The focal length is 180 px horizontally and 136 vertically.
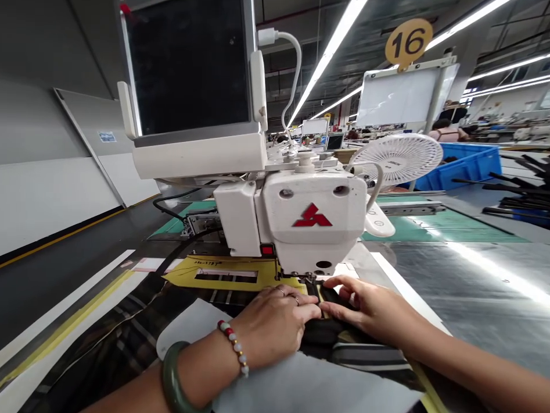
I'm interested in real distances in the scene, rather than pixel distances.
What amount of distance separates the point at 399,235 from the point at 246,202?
1.568 feet

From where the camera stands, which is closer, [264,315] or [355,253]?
[264,315]

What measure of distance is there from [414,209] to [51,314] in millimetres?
839

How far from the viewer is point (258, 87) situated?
0.175m

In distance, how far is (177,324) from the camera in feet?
0.769

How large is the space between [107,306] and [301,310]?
330 millimetres

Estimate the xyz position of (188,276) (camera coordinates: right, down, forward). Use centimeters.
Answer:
(-17.5, 18.8, 34.3)

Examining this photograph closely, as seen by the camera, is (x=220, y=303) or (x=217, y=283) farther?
(x=217, y=283)

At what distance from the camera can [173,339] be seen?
8.63 inches

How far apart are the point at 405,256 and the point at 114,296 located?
571mm

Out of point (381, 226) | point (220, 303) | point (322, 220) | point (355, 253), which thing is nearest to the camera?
point (322, 220)

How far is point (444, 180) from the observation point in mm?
1245

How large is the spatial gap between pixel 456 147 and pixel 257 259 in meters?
1.579

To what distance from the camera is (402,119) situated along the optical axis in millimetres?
819

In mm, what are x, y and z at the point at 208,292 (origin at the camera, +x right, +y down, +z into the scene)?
(-118, 204, 310)

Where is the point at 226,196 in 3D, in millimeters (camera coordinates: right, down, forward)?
(-54, -14, 196)

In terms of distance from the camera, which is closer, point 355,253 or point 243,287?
point 243,287

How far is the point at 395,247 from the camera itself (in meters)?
0.465

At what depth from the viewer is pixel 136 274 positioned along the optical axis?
1.128 ft

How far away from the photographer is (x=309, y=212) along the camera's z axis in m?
0.201

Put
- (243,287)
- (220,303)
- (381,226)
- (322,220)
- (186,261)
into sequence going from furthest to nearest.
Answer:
1. (186,261)
2. (243,287)
3. (220,303)
4. (381,226)
5. (322,220)

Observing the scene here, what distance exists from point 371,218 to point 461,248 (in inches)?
13.54

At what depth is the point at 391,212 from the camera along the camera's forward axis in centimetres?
57.0
